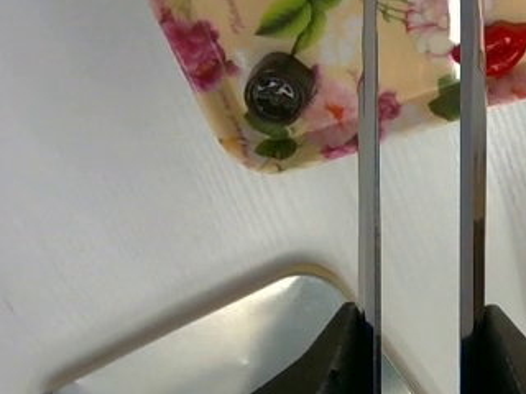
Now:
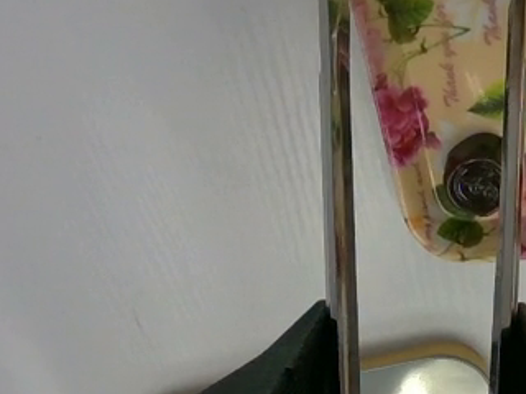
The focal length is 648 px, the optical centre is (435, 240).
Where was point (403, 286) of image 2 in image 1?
[244, 215]
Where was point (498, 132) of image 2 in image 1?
[287, 49]
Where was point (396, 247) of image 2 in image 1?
[228, 177]
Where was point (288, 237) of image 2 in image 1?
[129, 187]
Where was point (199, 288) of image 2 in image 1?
[60, 255]
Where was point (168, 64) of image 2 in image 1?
out of view
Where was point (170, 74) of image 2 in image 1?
out of view
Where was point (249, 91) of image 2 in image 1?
[60, 51]
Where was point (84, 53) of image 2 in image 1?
out of view
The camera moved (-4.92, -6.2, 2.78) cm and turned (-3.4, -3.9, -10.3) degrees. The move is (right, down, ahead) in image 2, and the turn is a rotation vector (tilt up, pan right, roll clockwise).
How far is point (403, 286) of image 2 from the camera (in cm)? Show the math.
Same point in image 1: (244, 215)
Lens distortion: small
Corrected for the turn = (244, 215) rotated by (3.4, 3.9, 10.3) degrees = (301, 148)
Parallax in y = 148 - 286 = -138 px
Pixels from centre = 148 - 240 = -92 px
Depth = (focal length * move down - pixels from centre * move ahead) / parallax = (648 * (-6.2) - (-92) * 2.78) / (-138) = (-4017.6 - (-255.76)) / (-138) = -3761.84 / (-138) = 27.3 cm
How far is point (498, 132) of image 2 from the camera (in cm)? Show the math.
Same point in image 1: (287, 49)
Lens distortion: small
Corrected for the turn = (287, 49) rotated by (3.4, 3.9, 10.3) degrees = (370, -11)
Parallax in y = -11 - 132 = -143 px
Pixels from centre = -11 - 240 = -251 px
Depth = (focal length * move down - pixels from centre * move ahead) / parallax = (648 * (-6.2) - (-251) * 2.78) / (-143) = (-4017.6 - (-697.78)) / (-143) = -3319.82 / (-143) = 23.2 cm
